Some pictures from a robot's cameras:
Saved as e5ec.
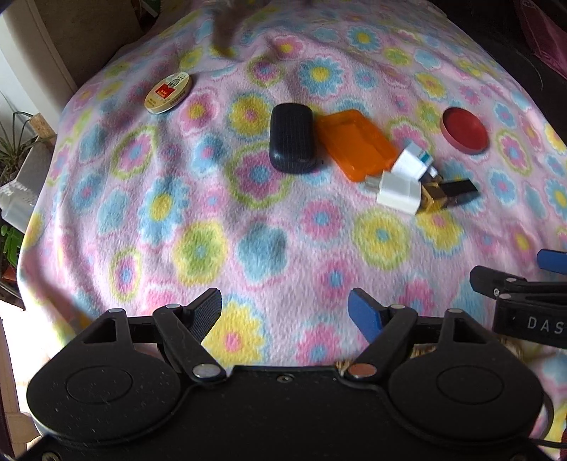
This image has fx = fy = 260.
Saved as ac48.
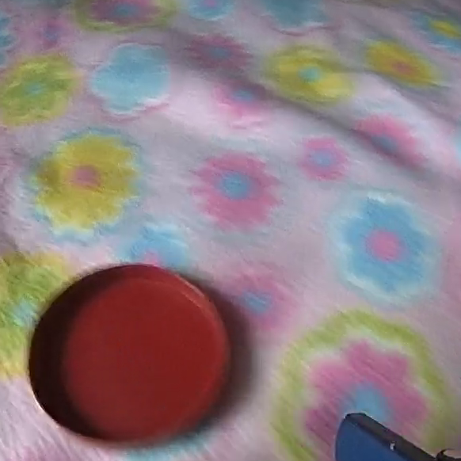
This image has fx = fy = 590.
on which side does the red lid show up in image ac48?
left
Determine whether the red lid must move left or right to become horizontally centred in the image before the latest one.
left
